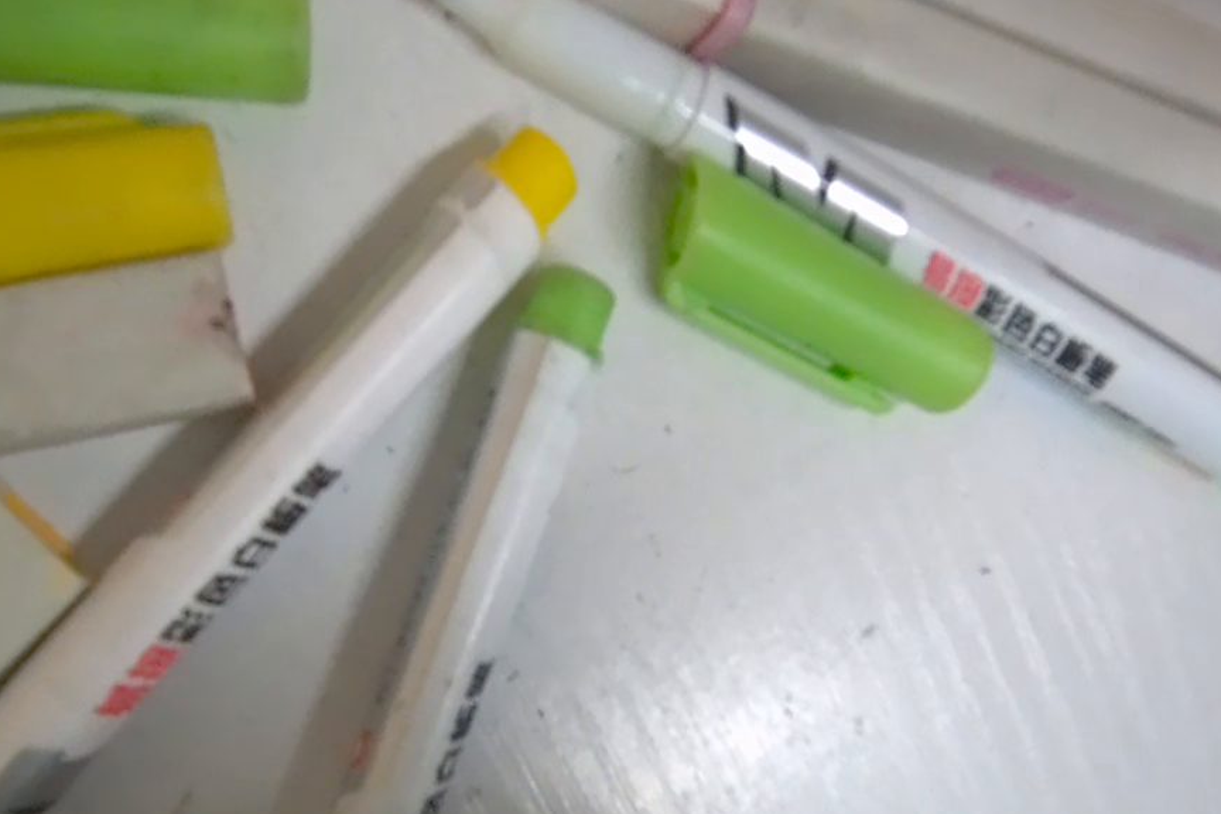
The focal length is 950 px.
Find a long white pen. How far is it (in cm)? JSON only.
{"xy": [171, 582], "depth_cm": 8.9}
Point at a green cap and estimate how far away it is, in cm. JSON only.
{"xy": [765, 277], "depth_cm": 10.3}
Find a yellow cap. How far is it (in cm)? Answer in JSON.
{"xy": [529, 166], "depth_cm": 9.6}
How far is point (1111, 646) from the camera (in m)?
0.13
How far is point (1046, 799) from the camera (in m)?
0.13
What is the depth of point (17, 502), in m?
0.09
